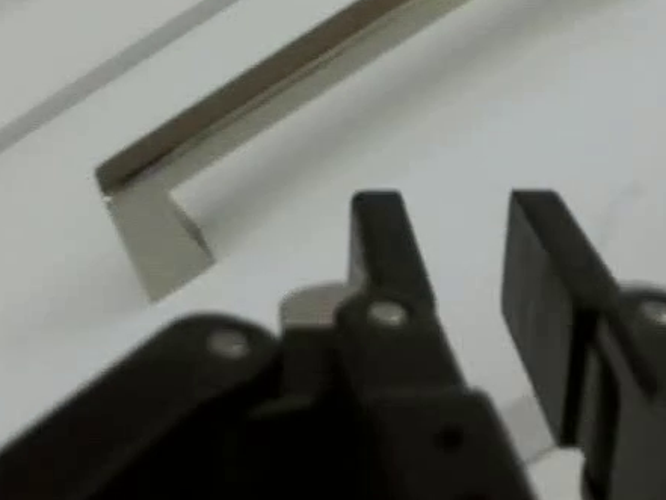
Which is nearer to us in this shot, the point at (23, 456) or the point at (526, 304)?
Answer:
The point at (23, 456).
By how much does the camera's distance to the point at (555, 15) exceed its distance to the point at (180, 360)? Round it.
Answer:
Approximately 0.14 m.
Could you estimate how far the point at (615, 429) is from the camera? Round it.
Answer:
Approximately 0.13 m.
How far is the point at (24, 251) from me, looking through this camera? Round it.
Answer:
Approximately 0.28 m.
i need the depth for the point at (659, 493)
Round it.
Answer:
Approximately 0.11 m.
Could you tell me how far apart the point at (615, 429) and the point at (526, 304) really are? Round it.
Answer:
Approximately 0.03 m.
